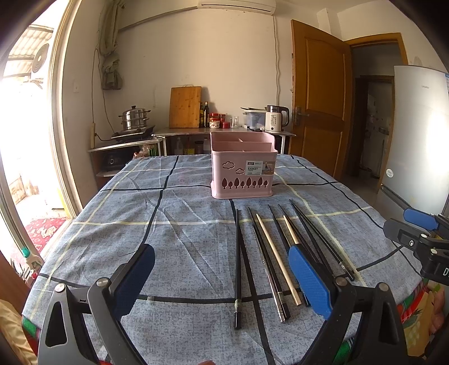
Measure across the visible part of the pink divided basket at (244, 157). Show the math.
Physical size ≈ 14.0 cm
Edge pixels: (212, 165), (274, 164)
Size in pixels = √((274 - 212)² + (165 - 164)²) = 62 px
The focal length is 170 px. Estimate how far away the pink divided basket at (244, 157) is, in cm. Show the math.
Distance from the camera = focal length · physical size / size in pixels = 170 · 14.0 / 62 = 38.4 cm
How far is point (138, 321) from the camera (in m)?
0.140
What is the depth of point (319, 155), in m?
1.560
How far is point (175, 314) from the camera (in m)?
0.155
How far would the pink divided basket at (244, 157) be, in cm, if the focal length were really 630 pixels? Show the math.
Distance from the camera = focal length · physical size / size in pixels = 630 · 14.0 / 62 = 142.3 cm
